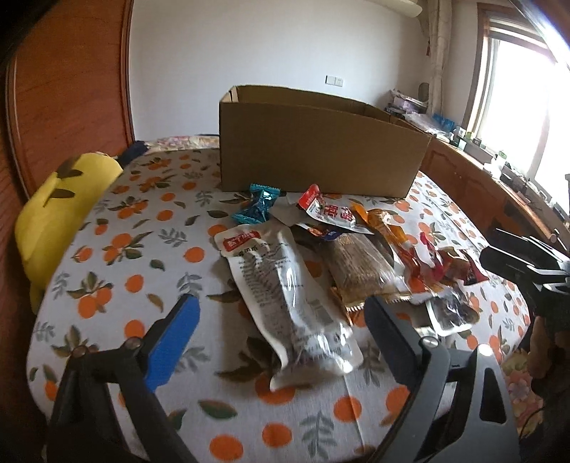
[request] How big is the depth gap between point (446, 139) and point (359, 386) in metres? Tell me briefly.
[reply] Something like 1.104 metres.
[request] How big is the depth gap between point (153, 88) and point (205, 345) in metres? Tell me briefly.
[reply] Something like 1.227 metres.
[request] How big is the depth gap between point (262, 173) and point (277, 318) in metres? Tell me briefly.
[reply] Something like 0.121 metres.
[request] Along the viewing direction, how far away is point (438, 233) in metres? Tell me briefly.
[reply] Point (438, 233) sits about 0.277 metres away.
[request] Distance, point (205, 345) to point (359, 386) in metres? Tell me briefly.
[reply] Around 0.117 metres, point to point.
